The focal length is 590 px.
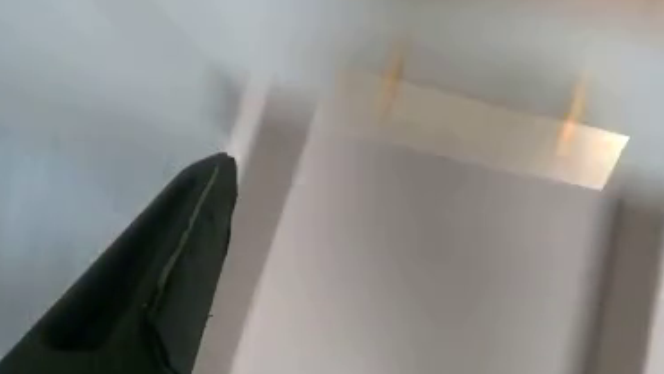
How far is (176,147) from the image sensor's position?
0.617m

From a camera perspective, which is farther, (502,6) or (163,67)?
(163,67)

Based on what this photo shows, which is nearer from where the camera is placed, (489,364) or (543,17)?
(543,17)

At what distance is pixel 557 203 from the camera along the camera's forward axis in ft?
1.765

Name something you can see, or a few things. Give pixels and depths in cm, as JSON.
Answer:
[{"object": "drawer", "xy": [421, 299], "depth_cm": 54.4}]

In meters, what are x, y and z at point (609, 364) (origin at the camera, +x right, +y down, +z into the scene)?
(0.232, 0.149, 0.462)

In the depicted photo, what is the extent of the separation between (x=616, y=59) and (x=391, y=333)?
376 millimetres

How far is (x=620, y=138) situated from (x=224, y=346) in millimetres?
410

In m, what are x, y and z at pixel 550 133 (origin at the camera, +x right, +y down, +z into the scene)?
(0.122, -0.030, 0.313)

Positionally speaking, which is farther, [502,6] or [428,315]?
[428,315]

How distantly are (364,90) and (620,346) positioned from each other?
0.306 metres

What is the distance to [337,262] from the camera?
0.562m

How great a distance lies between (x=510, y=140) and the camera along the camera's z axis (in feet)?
1.091

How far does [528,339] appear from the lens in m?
0.518

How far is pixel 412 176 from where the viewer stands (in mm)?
550

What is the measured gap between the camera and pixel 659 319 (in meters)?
0.386

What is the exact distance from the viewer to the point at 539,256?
0.532 meters

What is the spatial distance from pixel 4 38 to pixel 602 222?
492mm
